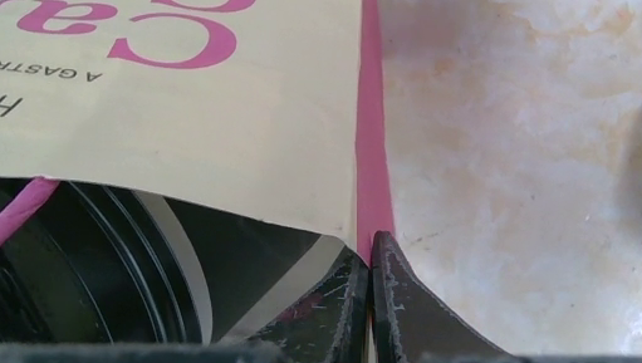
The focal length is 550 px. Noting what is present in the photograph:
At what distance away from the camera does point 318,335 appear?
0.259 ft

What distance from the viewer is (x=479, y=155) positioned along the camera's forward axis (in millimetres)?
351

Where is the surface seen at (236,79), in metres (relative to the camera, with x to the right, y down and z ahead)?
(-0.021, -0.026, 0.140)

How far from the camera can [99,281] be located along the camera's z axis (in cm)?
13.9

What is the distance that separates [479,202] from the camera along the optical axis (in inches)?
13.84

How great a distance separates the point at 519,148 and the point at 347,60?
22.4 centimetres

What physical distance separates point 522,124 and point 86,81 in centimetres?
27.5

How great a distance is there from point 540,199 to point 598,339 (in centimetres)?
9.4

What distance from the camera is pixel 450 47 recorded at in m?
0.357

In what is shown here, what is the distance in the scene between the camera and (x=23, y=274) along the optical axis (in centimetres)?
15.1

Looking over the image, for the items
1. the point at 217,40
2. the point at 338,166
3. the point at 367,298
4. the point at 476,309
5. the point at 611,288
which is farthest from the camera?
the point at 476,309

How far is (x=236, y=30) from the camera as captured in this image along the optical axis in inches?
6.11

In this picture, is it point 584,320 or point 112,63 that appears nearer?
point 112,63

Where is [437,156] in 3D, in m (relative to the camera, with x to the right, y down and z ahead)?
(0.080, -0.017, 0.362)

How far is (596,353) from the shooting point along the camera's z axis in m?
0.323

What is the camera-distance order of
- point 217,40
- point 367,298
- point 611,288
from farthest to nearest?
point 611,288
point 217,40
point 367,298

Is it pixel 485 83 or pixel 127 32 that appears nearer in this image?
pixel 127 32

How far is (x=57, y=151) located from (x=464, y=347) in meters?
0.091

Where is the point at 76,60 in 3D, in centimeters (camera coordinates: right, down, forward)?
(-6.1, -3.0, 14.2)

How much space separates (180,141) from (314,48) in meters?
0.050

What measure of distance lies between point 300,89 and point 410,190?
0.243m

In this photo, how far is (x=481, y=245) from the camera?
1.154 ft

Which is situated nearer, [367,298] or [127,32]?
[367,298]
